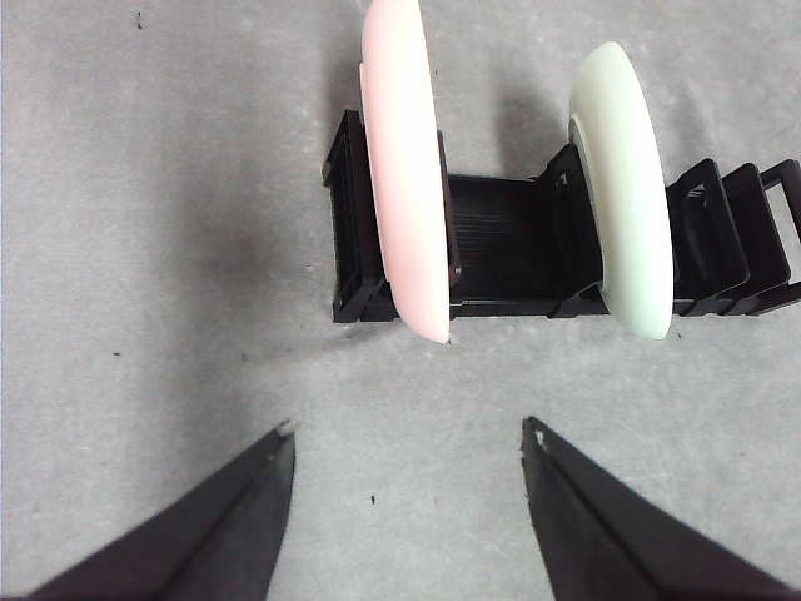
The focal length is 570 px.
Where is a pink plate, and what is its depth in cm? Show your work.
Position in the image: (408, 164)
Edges: (370, 176), (440, 167)
Size in the image = sqrt((440 - 370)**2 + (176 - 167)**2) = 71 px
True size ~ 3.4 cm
Depth = focal length * true size / size in the image = 570 * 3.4 / 71 = 27.3 cm
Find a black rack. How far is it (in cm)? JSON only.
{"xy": [502, 238], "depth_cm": 45.4}
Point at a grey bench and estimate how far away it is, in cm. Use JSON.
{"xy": [163, 226], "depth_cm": 37.7}
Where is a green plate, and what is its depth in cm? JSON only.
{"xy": [621, 187], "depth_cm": 31.0}
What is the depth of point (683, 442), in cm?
45.5
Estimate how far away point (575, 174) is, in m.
0.41
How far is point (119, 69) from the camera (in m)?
0.40
